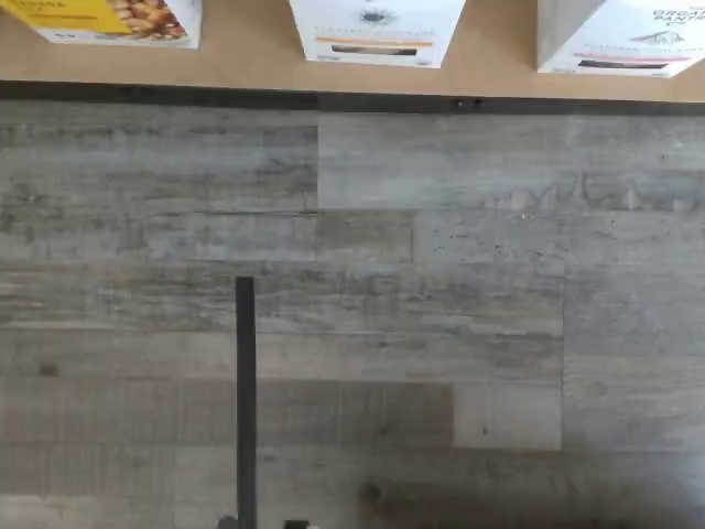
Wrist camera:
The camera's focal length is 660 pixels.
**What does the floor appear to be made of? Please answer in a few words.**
Wood or wood-look planks.

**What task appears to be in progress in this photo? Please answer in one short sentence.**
The gripper appears to be near a shelf of packaged goods, possibly to pick or place an item.

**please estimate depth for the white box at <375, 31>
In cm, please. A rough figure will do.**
50 cm

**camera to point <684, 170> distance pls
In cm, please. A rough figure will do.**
66 cm

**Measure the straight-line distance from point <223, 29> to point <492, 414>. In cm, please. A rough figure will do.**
44 cm

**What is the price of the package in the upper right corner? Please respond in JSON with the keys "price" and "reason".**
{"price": null, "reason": "The price cannot be determined from the photo."}

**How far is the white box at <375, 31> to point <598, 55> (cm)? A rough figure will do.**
18 cm

